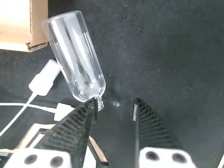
The z-distance from the camera to the spot at 93,102 is 12.6 centimeters.
Relative to the camera, the spot at 63,57 sits at a depth of 15.4 centimeters.
The spot at 25,104 sits 21.0 centimeters from the camera.
The distance from the camera to the spot at 177,160 comes out to 7.5 centimeters.
Of the spot at 148,131 and the spot at 166,87, the more distant from the viewpoint is the spot at 166,87.
From the look of it, the spot at 9,33 is 18.1 centimeters from the camera.
